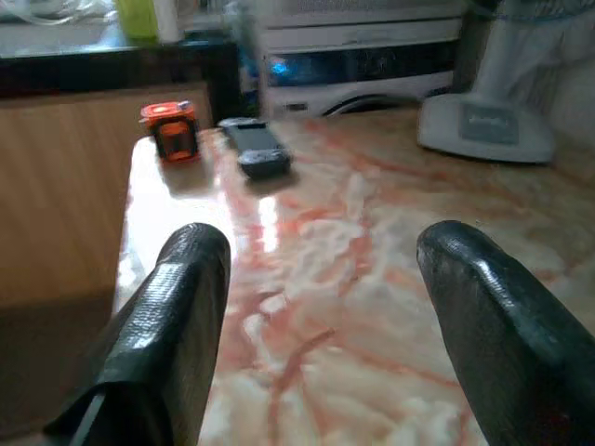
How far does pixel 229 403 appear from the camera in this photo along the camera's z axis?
13.02 inches

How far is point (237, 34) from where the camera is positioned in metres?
1.003

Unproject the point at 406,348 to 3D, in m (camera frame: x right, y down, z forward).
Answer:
(0.105, 0.126, 0.377)

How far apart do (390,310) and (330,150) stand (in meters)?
0.377

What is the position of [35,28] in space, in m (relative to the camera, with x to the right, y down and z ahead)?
(-0.806, -0.591, 1.139)

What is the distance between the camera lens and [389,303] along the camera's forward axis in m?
0.421

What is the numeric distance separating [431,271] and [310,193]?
19.36 inches

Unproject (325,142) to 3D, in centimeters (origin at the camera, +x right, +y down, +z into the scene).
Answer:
(4.7, -15.6, 73.4)

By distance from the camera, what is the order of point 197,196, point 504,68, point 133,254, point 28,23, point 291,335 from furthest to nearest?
point 28,23 → point 504,68 → point 197,196 → point 133,254 → point 291,335

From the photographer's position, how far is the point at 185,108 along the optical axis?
2.076 feet

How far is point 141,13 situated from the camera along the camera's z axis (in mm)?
965

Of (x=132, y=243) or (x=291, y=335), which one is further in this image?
(x=132, y=243)

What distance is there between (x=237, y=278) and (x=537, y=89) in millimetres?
897

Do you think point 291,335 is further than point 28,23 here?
No

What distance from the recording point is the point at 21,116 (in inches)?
36.84

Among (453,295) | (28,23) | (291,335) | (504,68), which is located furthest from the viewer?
(28,23)

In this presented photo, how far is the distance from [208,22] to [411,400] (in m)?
1.022

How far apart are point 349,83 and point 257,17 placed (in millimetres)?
273

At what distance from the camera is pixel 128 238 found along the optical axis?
0.502 meters

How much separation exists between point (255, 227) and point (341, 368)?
232mm

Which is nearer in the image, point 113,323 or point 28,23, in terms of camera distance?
point 113,323

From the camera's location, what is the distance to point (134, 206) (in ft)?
1.848

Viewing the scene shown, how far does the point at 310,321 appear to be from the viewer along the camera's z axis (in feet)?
1.314
